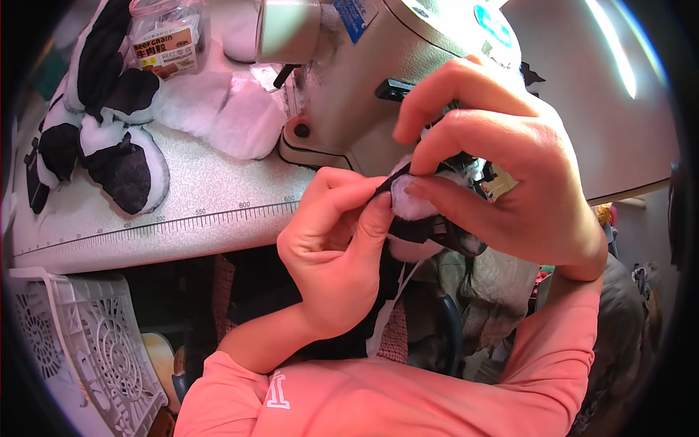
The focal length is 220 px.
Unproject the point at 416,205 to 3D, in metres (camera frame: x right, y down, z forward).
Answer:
(0.037, -0.004, 0.114)

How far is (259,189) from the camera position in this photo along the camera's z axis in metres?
0.229

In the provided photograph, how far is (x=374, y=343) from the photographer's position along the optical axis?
0.306 metres

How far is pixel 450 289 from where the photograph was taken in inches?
17.59

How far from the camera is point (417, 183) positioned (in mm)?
109

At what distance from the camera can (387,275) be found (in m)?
0.319

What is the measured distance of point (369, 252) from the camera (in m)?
0.124

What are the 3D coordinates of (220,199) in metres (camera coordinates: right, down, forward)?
(-0.132, -0.015, 0.211)

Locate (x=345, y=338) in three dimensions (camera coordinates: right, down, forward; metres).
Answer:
(0.000, 0.183, 0.293)

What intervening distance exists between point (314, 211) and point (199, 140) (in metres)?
0.176

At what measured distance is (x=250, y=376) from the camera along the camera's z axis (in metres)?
0.186

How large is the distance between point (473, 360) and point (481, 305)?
0.316m

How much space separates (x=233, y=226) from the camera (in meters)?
0.214

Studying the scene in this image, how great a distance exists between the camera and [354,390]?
0.596ft
